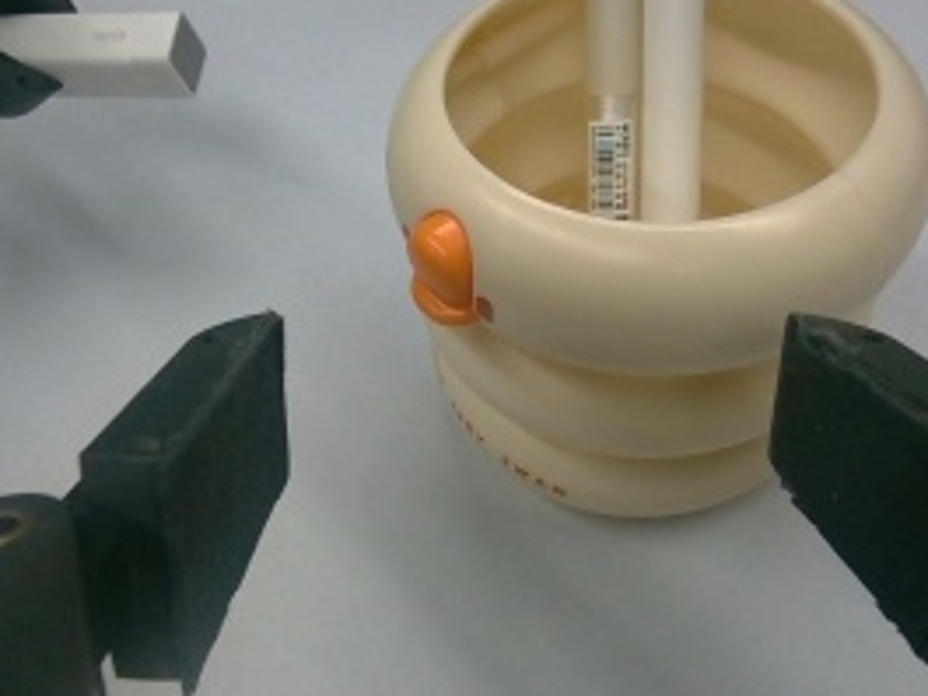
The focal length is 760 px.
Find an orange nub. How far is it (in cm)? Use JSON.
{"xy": [446, 267], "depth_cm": 12.9}
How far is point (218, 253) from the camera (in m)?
0.26
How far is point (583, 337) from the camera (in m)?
0.12
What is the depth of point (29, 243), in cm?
27.5
